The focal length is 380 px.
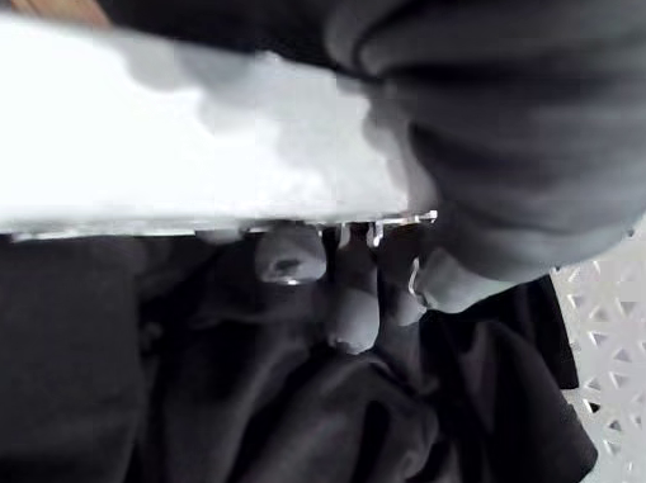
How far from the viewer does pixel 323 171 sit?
2.71 inches

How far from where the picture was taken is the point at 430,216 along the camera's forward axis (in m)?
0.077

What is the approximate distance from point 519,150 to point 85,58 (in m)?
0.056

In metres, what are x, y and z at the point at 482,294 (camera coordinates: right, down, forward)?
(0.033, 0.011, 0.076)

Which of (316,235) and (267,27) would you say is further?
(316,235)

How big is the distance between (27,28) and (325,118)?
3.9cm

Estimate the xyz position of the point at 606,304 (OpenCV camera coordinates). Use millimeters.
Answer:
(107, 24, 138)

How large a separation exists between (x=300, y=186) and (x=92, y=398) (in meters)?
0.061

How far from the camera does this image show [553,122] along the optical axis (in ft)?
0.141

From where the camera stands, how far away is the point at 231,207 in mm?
66

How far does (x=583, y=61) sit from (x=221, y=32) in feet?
0.148

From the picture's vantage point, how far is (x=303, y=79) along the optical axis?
0.061 meters

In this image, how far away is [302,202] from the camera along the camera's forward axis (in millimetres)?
70

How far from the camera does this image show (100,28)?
52mm

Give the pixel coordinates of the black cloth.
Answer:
(248, 464)

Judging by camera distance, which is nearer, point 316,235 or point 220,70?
point 220,70

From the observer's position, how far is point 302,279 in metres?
0.087

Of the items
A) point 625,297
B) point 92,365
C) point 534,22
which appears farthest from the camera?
point 625,297
